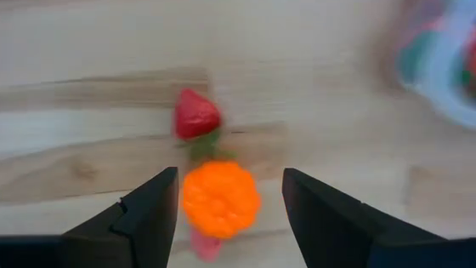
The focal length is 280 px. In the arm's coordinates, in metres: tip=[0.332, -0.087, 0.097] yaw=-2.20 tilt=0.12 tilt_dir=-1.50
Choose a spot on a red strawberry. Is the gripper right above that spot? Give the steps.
Red strawberry: at (194, 113)
Where the gripper would land: (212, 132)
Offset right in the picture ≈ -0.012 m
Offset up in the picture ≈ 0.013 m
Picture right, in the arm's axes = (cos(yaw), sin(yaw)) = (cos(-2.20), sin(-2.20)) = (-0.589, -0.808)
Picture up, in the arm's axes = (-sin(yaw), cos(yaw)) = (0.808, -0.589)
Move = offset right × picture right + offset up × picture up = -0.012 × (-0.589, -0.808) + 0.013 × (0.808, -0.589) = (0.018, 0.002) m
Target = tip + move = (0.332, -0.087) + (0.018, 0.002) = (0.350, -0.085) m
Distance to move = √(0.018² + 0.002²) = 0.018 m
Lined up (within 0.02 m)? 0.018 < 0.02, so yes
